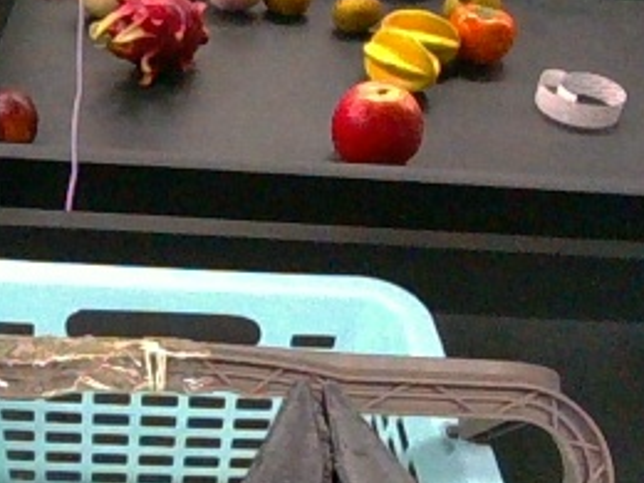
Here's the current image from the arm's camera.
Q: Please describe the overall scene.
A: Several pieces of fruit, including a red apple and yellow star fruit, rest on a dark surface alongside a white roll or ring. In the foreground, a light blue plastic basket with a brown handle sits in front of that surface. The dark tips of a gripper are visible at the bottom edge.
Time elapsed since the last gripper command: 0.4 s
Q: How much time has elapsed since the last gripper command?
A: 0.4 s
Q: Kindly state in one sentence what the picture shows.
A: The picture shows a light blue basket with a brown handle in front of a dark surface on which assorted colourful fruit is arranged.
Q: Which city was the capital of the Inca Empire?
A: The capital of the Inca Empire was Cusco.
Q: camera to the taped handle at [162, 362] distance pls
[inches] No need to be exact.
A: Roughly 12 in.
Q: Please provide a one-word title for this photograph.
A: Fruit
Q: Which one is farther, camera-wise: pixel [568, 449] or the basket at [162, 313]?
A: The basket at [162, 313], I'd say.
